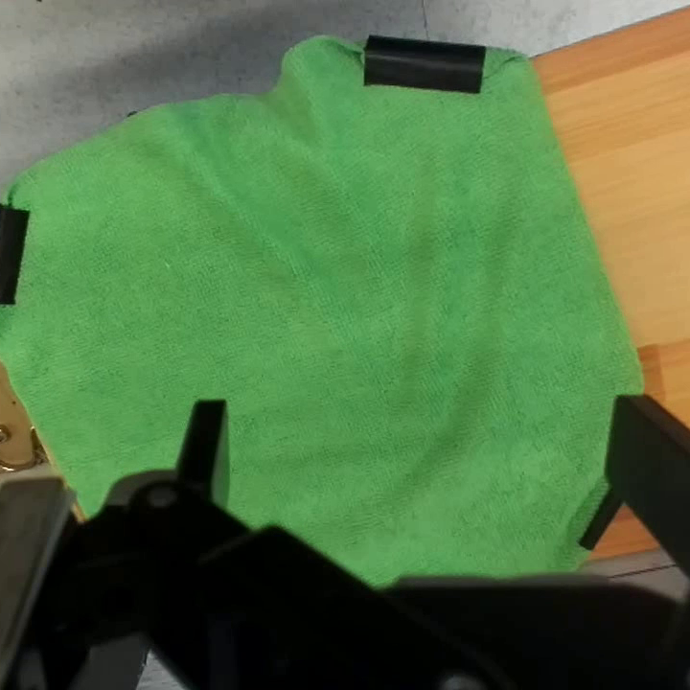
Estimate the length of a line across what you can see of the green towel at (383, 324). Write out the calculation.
True span ≈ 29.4 cm
Edges: (46, 445), (594, 249)
Apparent span = √((594 - 46)² + (445 - 249)²) = 582 px
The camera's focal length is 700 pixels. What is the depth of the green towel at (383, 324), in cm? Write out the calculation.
Depth = focal length × true span / apparent span = 700 × 29.4 / 582 = 35.4 cm
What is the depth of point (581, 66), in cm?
30.3
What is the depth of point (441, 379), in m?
0.344
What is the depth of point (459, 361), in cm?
34.0
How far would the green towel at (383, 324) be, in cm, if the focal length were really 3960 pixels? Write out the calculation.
Depth = focal length × true span / apparent span = 3960 × 29.4 / 582 = 200.0 cm
